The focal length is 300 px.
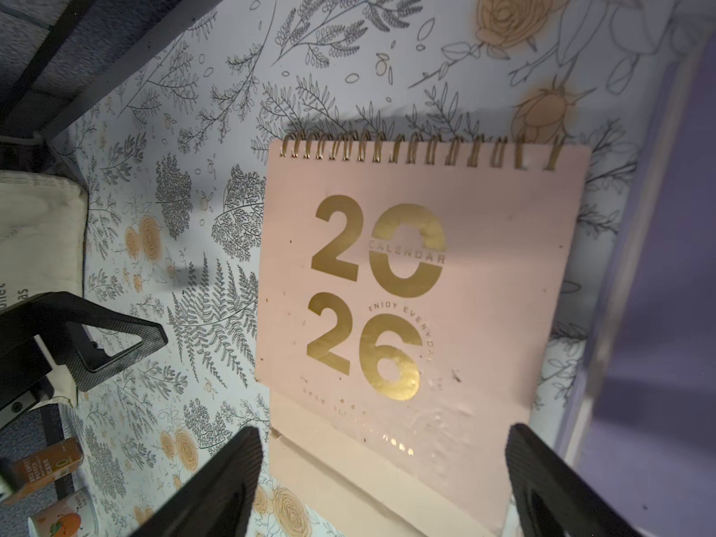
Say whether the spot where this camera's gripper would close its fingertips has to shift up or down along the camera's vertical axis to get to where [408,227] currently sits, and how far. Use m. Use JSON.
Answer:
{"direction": "up", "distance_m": 0.067}

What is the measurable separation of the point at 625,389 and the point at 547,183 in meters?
0.07

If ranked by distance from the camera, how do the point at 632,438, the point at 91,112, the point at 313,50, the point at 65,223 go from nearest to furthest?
the point at 632,438 < the point at 313,50 < the point at 91,112 < the point at 65,223

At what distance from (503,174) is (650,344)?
6.5cm

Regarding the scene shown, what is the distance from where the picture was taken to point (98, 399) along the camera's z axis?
17.70 inches

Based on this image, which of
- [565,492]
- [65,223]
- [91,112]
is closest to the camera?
[565,492]

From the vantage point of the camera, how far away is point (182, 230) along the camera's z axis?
0.855 ft

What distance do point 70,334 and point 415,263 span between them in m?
0.24

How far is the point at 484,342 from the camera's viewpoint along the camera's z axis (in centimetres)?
10.9

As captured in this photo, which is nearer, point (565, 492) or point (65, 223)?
point (565, 492)

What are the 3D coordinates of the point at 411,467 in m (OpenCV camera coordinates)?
(0.025, 0.085, 0.135)

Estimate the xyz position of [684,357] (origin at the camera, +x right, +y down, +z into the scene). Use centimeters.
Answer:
(9.3, 2.4, 7.8)

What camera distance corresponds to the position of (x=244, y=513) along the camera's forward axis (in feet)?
0.29

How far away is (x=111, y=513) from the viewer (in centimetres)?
48.5

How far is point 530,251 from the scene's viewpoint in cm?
9.7

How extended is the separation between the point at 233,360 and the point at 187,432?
12.3cm

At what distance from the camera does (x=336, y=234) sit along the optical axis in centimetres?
14.6

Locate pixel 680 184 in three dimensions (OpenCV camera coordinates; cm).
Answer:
(8.8, -2.1, 7.6)

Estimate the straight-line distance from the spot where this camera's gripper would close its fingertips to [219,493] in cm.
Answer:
4.6

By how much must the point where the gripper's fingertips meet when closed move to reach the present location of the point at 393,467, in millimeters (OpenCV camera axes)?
(12, 49, 66)

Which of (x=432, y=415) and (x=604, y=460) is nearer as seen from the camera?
(x=604, y=460)

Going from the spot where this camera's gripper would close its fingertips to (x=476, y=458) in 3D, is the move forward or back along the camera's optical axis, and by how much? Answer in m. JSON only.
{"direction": "forward", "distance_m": 0.021}

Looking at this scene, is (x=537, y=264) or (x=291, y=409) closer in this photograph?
(x=537, y=264)

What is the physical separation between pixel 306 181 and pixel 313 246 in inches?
1.21

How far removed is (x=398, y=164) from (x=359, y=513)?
0.19 meters

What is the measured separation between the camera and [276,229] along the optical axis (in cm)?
17.0

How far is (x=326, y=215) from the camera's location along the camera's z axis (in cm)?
14.8
